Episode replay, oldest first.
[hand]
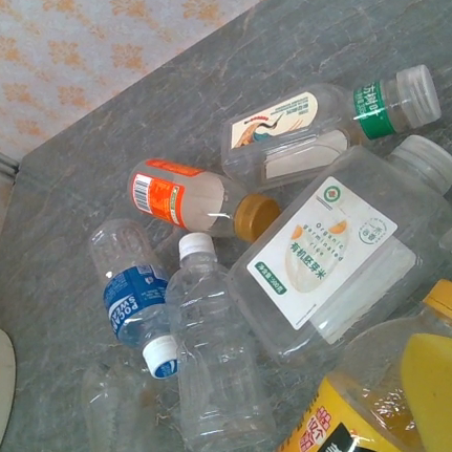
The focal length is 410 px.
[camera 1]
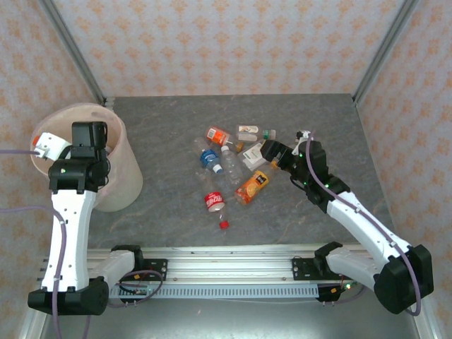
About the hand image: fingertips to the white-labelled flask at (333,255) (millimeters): 181
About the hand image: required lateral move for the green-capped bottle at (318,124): right
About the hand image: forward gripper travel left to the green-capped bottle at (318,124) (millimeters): 223
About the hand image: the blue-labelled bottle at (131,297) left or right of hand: left
